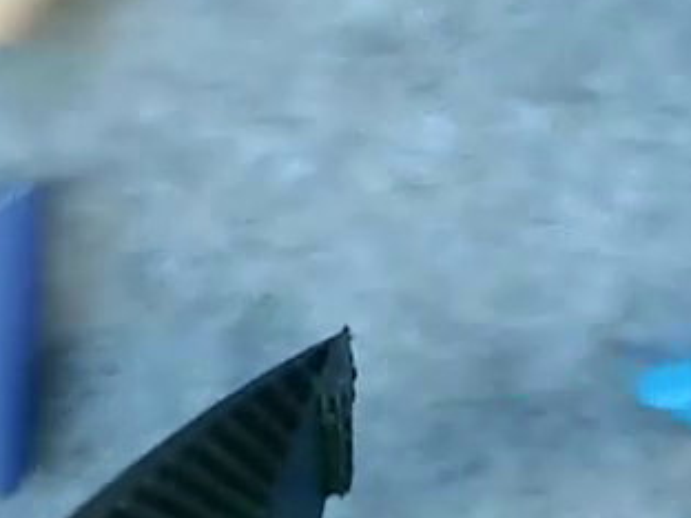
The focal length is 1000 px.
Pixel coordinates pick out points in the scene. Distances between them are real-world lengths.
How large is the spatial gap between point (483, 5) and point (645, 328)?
46 mm

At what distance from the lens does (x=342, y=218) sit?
0.416 feet

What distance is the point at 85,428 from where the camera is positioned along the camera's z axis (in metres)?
0.143

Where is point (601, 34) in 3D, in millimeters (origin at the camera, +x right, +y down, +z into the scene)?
(30, -26, 114)

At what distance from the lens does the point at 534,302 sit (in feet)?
0.420

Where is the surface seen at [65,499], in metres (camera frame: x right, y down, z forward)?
(-0.040, 0.035, 0.148)

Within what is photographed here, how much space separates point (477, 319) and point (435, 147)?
0.024 meters

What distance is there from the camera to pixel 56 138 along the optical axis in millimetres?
127

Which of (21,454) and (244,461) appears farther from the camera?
(21,454)

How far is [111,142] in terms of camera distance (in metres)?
0.126

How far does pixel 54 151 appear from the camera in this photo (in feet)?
0.418

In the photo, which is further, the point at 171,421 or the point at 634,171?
the point at 171,421

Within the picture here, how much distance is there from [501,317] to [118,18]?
61 mm

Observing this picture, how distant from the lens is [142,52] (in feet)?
0.399

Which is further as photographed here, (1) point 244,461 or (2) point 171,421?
(2) point 171,421

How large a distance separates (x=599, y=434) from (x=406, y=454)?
2.6 cm

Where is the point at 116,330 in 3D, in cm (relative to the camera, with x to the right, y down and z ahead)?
(-3.1, 1.0, 13.6)

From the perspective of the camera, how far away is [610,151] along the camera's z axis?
0.119 meters

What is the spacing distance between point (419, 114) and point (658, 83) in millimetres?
28

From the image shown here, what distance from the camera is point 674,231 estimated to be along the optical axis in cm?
12.2

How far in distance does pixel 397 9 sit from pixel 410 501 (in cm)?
6.8
